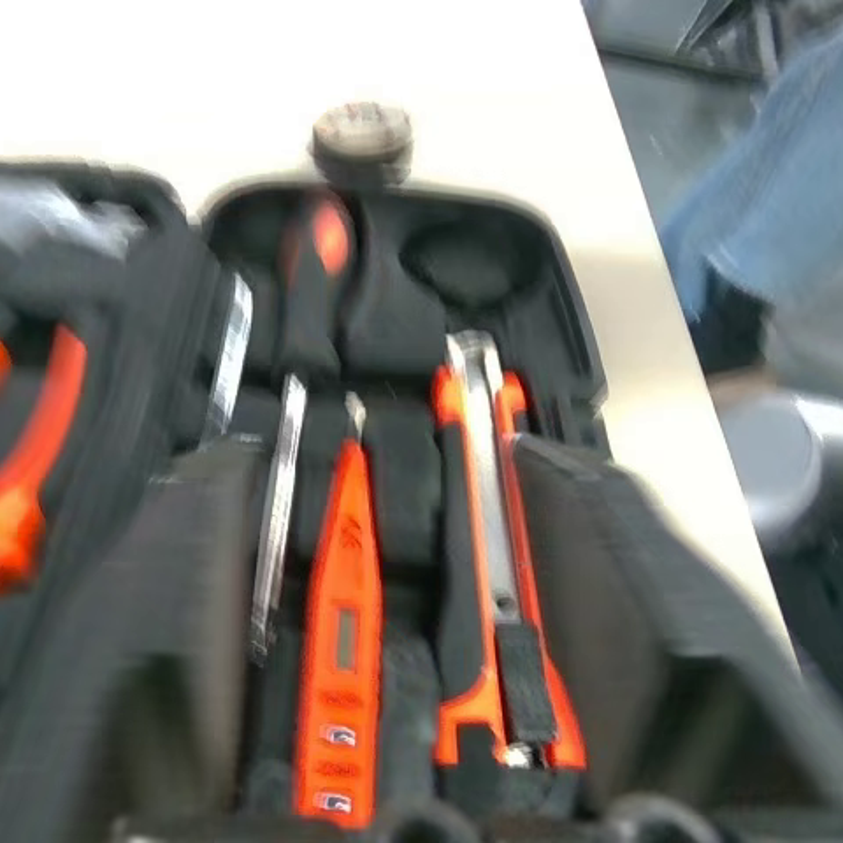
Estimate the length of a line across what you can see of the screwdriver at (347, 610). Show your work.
Physical size ≈ 1.9 cm
Edge pixels: (308, 609), (381, 612)
Apparent size = √((381 - 308)² + (612 - 609)²) = 73 px
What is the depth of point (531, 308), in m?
0.25
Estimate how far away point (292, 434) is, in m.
0.21
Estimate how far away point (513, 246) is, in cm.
27.6
